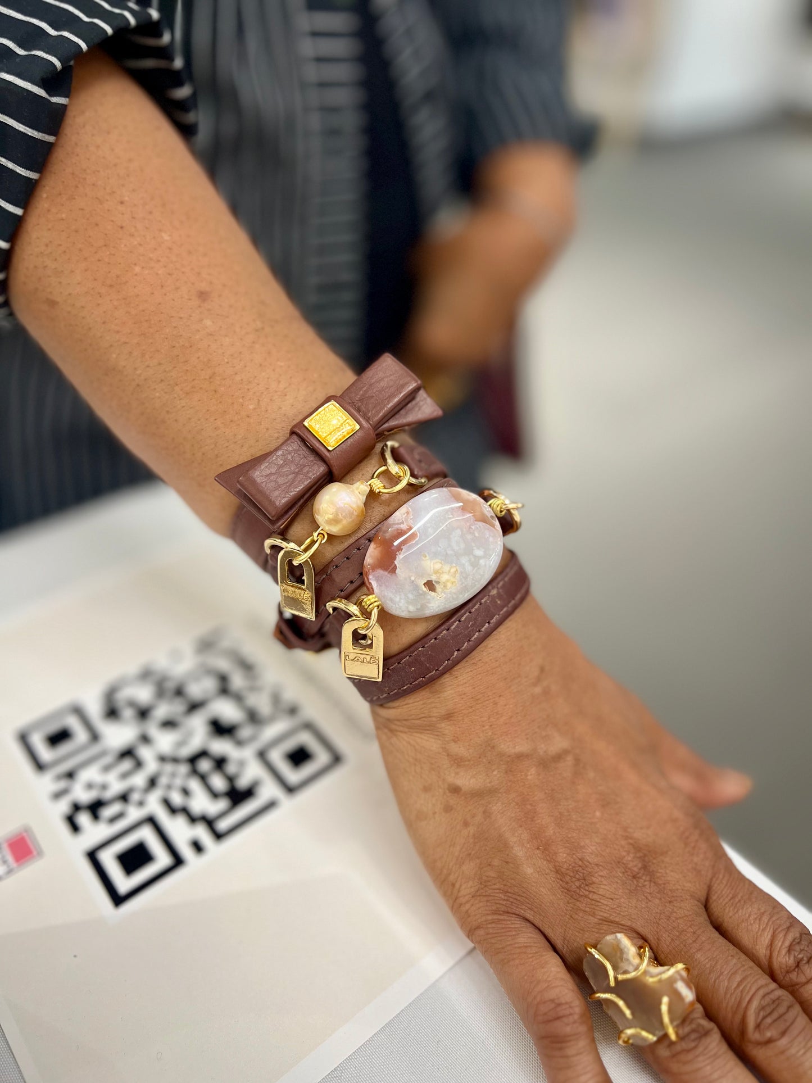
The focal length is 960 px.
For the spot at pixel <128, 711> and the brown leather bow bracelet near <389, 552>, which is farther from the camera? The spot at pixel <128, 711> is deeper.
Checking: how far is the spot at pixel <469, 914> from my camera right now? 234 mm, roughly.
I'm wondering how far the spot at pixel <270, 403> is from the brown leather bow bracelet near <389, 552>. Estimated: 47 mm.
